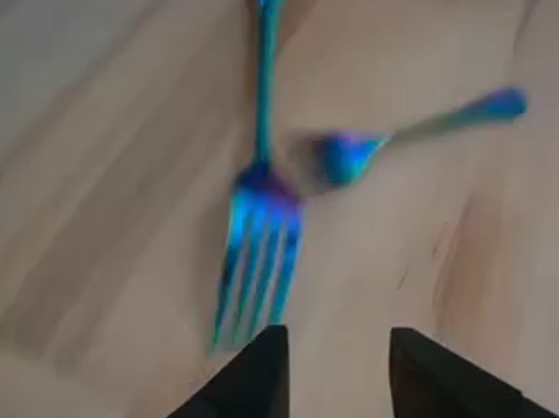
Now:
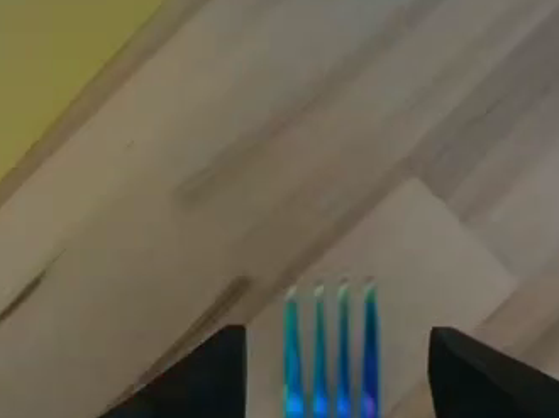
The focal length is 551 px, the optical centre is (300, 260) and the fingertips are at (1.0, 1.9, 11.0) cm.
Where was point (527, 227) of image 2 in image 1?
[123, 355]
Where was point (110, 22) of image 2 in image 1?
out of view
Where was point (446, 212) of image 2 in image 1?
[41, 367]
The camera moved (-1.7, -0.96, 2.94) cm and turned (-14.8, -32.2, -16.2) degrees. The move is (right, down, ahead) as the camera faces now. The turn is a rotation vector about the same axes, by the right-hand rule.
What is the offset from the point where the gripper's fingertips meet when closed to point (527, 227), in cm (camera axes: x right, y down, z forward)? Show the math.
In image 1: (123, 355)
Lens distortion: small
Corrected for the turn = (123, 355) rotated by (14.8, 32.2, 16.2) degrees = (441, 202)
Disparity in x = 441 - 527 = -86 px
Pixels from centre = 441 - 300 = 141 px
Depth = (focal length × move right - pixels from centre × move ahead) / disparity = (551 × (-1.7) - 141 × 2.94) / (-86) = (-936.7 - 414.54) / (-86) = -1351.24 / (-86) = 15.7 cm
Right of the camera = (x - centre x) × depth / focal length = (527 - 300) × 15.7 / 551 = 6.5 cm
Down from the camera = (y - centre y) × depth / focal length = (227 - 260) × 15.7 / 551 = -0.9 cm
Offset = (right, down, depth) - fingertips = (6.5, -0.9, 15.7) - (1.0, 1.9, 11.0) = (5.5, -2.8, 4.7) cm
Is that point where the fingertips would close? no
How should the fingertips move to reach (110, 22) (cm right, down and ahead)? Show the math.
In image 1: out of view, so can't triangulate
Estimated depth ≈ 15.0 cm
Right of the camera = (x - centre x) × depth / focal length = (110 - 300) × 15.0 / 551 = -5.2 cm
Down from the camera = (y - centre y) × depth / focal length = (22 - 260) × 15.0 / 551 = -6.5 cm
Offset = (right, down, depth) - fingertips = (-5.2, -6.5, 15.0) - (1.0, 1.9, 11.0) = (-6.2, -8.4, 4.0) cm
Is that point where the fingertips would close? no
